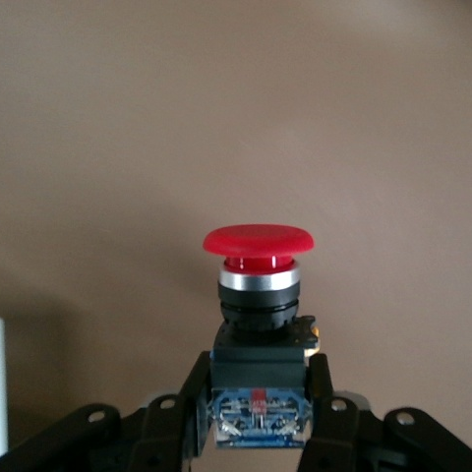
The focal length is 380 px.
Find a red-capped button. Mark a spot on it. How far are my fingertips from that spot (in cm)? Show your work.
Where the fingertips would meet: pixel (265, 376), depth ≈ 16.4 cm
Red-capped button: pixel (254, 248), depth ≈ 13.4 cm
Forward = object depth - fingertip depth = 13.4 - 16.4 = -3.0 cm
Right of the fingertips ≈ -0.2 cm
Down from the fingertips ≈ -5.6 cm
Total distance = √(forward² + right² + down²) = √((-3.0)² + (-0.2)² + (-5.6)²) = 6.4 cm
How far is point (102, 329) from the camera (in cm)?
37.9
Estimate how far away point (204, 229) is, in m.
0.379
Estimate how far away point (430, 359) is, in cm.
38.7
